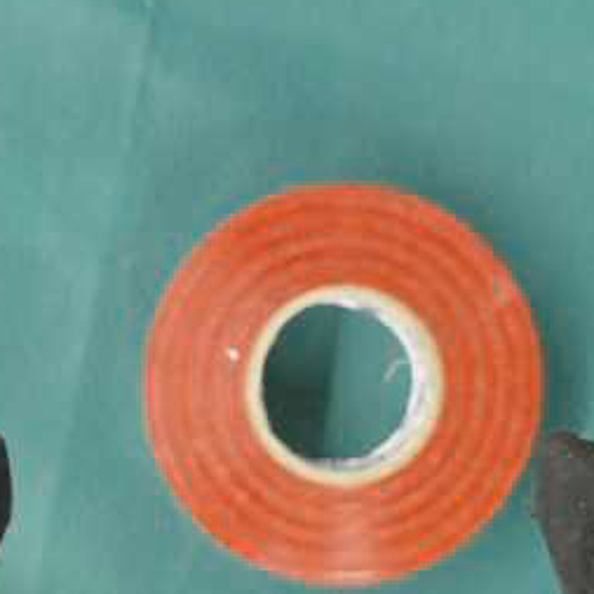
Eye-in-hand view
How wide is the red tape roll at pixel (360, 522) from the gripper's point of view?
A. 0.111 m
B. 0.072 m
B.

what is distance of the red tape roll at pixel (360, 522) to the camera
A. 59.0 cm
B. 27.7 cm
B.

